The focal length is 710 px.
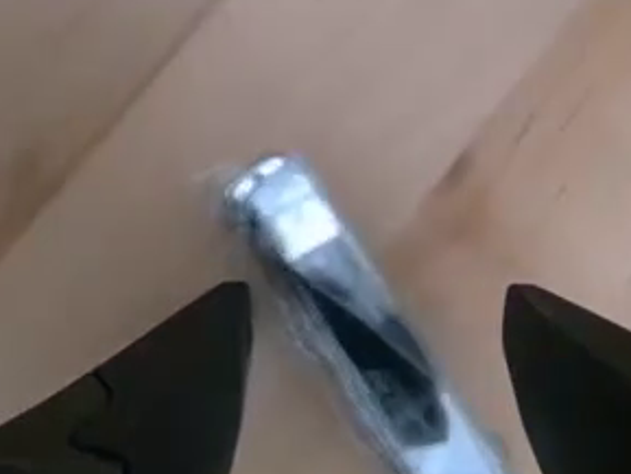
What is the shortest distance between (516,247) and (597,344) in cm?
3.9

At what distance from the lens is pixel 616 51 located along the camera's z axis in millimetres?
118

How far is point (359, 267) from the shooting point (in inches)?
4.12

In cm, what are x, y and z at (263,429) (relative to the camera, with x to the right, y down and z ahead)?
(-0.8, 3.0, 11.2)

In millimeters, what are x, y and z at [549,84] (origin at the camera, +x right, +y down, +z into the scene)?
(38, -25, 115)

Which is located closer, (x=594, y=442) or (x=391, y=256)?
(x=594, y=442)

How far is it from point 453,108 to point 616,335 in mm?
43

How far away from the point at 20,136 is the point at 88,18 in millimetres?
17

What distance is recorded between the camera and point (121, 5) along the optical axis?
0.090 m

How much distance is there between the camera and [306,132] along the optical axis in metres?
0.103

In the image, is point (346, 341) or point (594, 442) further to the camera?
point (346, 341)

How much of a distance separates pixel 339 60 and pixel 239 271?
0.112 feet

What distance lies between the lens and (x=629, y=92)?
4.75 inches

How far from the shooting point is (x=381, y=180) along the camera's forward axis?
0.109 m

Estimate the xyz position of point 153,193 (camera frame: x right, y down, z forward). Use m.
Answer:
(-0.022, -0.006, 0.098)

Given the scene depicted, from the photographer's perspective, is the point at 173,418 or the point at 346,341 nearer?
the point at 173,418

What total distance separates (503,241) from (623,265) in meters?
0.027

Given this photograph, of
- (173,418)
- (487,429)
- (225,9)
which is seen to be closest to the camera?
(173,418)

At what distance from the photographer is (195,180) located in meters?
0.099

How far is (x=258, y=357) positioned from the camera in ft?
0.357

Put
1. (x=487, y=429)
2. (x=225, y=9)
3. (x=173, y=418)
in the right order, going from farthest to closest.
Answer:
(x=487, y=429) → (x=225, y=9) → (x=173, y=418)

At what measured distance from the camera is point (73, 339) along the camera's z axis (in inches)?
3.88
